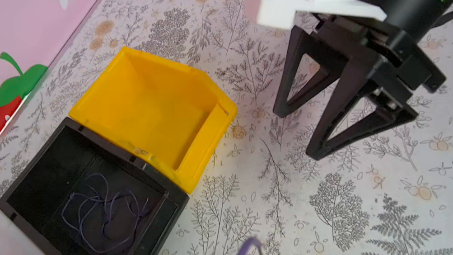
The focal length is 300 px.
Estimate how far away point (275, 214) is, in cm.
33.3
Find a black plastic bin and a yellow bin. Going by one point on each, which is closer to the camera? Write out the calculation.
Black plastic bin: at (77, 154), depth ≈ 40.3 cm
Yellow bin: at (155, 105), depth ≈ 45.2 cm
Depths: 40.3 < 45.2
Closer to the camera: black plastic bin
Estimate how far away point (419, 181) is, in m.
0.313
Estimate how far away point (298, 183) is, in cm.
34.4
